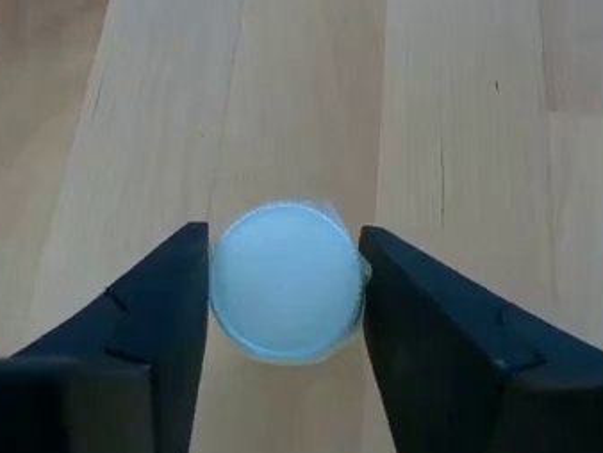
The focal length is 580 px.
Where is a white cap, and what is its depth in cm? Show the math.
Pixel: (288, 277)
Endpoints: (287, 202), (287, 361)
Apparent span = 361 - 202 = 159 px
Physical span ≈ 2.6 cm
Depth = focal length * physical span / apparent span = 580 * 2.6 / 159 = 9.5 cm
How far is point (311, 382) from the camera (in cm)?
14.7
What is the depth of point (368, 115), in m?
0.17
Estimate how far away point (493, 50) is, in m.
0.18
